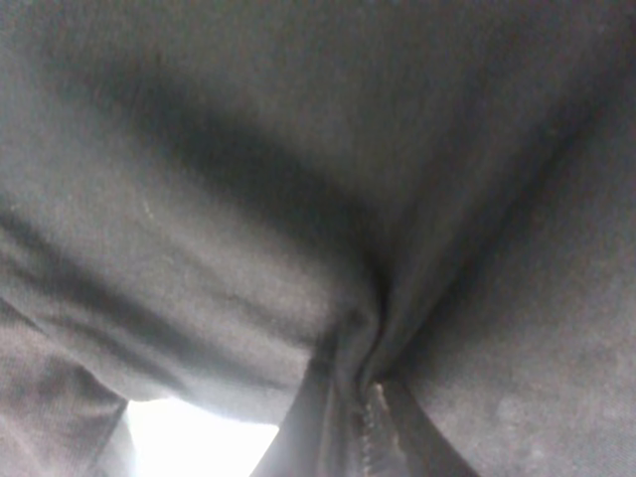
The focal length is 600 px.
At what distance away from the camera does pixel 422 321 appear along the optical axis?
12.0 centimetres

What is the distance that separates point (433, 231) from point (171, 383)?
0.215 feet

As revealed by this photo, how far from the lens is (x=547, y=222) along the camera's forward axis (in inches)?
4.43

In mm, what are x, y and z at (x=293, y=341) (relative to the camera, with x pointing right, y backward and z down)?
(-5, -122, 21)

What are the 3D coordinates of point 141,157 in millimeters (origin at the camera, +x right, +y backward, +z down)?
(-33, -113, -15)

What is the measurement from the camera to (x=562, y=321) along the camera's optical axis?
0.388ft

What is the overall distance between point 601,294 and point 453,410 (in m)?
0.037

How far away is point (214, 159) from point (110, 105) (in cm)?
2.1

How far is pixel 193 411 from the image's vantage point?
5.39 inches

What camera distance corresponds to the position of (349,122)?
0.362 ft

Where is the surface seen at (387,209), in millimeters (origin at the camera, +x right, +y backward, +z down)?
(13, -114, -5)

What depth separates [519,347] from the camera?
0.121 meters

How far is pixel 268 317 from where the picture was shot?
0.400 feet

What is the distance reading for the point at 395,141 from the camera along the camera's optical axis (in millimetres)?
110

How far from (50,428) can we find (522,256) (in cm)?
11.1

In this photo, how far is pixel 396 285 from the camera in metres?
0.117

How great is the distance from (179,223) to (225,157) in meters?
0.016
